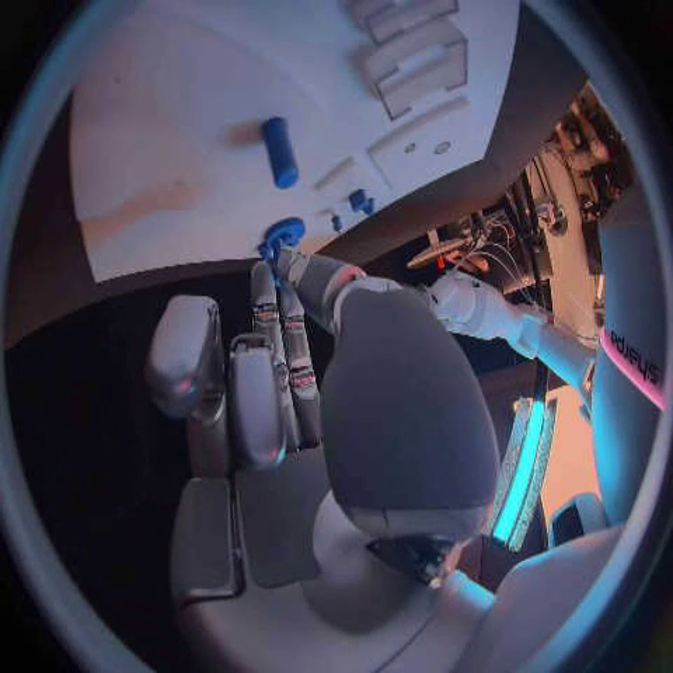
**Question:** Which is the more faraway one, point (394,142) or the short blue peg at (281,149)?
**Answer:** point (394,142)

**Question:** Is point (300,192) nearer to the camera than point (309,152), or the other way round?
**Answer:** point (309,152)

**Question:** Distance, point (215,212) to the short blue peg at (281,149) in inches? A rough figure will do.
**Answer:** about 4 in

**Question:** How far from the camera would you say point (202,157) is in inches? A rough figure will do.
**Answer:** about 4 in

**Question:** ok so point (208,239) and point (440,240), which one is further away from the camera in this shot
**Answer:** point (440,240)

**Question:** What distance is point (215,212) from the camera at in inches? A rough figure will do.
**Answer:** about 6 in

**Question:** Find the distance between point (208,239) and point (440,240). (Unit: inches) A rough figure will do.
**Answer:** about 67 in

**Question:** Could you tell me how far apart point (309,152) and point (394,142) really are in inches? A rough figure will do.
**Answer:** about 3 in

